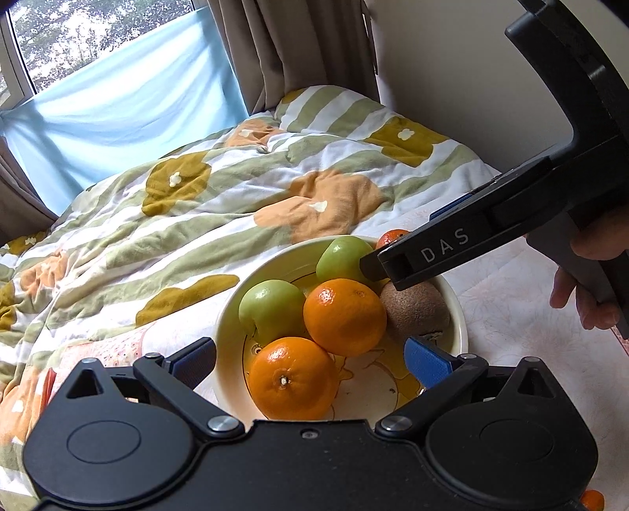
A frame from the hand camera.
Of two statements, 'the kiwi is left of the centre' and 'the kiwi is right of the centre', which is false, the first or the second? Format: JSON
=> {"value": "the first"}
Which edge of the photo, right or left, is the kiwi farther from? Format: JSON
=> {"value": "left"}
